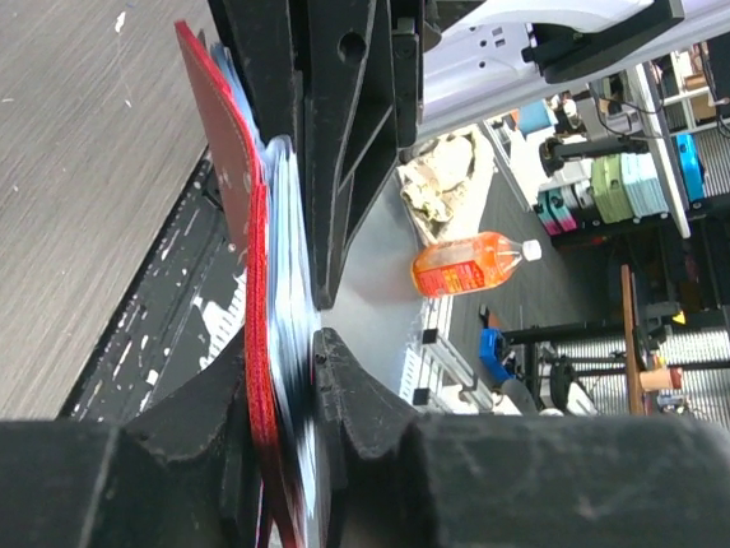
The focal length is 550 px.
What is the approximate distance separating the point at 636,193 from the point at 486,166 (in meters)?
4.12

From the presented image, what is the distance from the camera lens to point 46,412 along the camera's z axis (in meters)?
0.41

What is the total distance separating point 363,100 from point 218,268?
422 millimetres

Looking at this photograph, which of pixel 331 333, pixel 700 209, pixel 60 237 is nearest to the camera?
pixel 331 333

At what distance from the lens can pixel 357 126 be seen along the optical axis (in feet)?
0.65

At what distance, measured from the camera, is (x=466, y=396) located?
1.05m

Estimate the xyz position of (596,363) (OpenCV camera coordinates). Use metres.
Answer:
(1.596, 0.624, 4.065)

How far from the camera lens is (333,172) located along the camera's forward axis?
168mm

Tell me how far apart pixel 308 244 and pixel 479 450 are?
0.463 feet

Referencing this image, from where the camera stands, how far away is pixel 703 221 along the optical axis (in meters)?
5.08

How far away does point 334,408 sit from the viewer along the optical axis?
8.5 cm

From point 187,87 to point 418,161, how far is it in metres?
0.50

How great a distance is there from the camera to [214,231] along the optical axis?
0.60 metres

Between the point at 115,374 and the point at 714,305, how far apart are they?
5.21m

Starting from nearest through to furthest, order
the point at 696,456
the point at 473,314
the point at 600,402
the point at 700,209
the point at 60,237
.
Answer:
the point at 696,456 → the point at 60,237 → the point at 473,314 → the point at 600,402 → the point at 700,209

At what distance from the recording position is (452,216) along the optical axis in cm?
104.7

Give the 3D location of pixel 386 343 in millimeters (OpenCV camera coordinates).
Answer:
(30, 106, 859)

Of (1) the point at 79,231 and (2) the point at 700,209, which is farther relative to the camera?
(2) the point at 700,209

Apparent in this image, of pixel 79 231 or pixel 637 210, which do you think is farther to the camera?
pixel 637 210

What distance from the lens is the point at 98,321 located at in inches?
18.06

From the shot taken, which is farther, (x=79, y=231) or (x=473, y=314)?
(x=473, y=314)

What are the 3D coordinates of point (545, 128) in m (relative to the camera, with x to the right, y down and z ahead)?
(0.497, -0.407, 1.597)

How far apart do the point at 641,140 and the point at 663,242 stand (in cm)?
454.1
